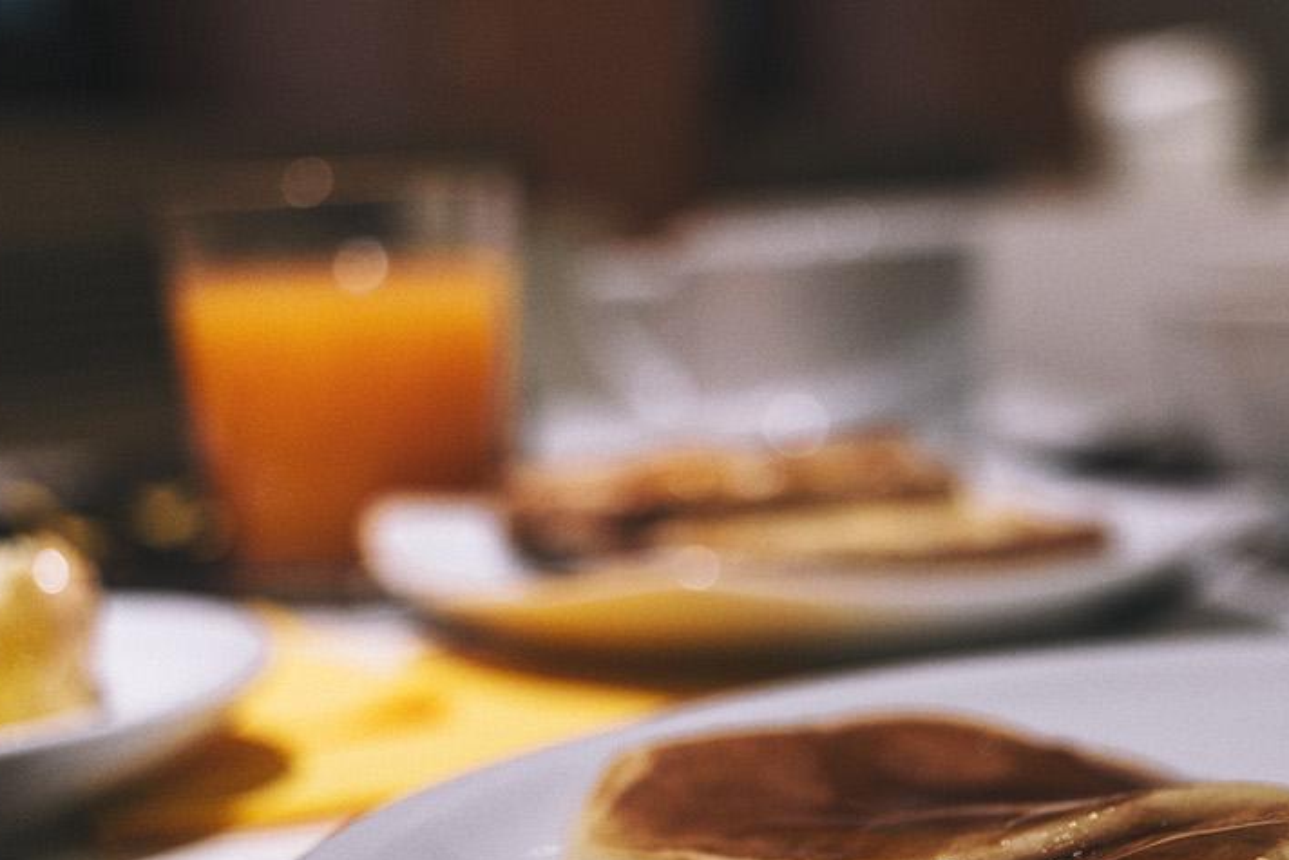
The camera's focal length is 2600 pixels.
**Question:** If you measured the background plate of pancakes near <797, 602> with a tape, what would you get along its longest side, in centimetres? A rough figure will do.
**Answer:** 17 centimetres or so.

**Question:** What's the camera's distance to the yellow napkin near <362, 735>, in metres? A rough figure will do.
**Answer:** It's about 0.47 metres away.

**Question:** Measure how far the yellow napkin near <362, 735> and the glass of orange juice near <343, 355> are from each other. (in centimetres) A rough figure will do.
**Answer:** I'd say 19 centimetres.

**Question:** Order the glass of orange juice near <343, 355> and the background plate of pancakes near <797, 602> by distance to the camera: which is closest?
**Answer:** It looks like the background plate of pancakes is nearer.

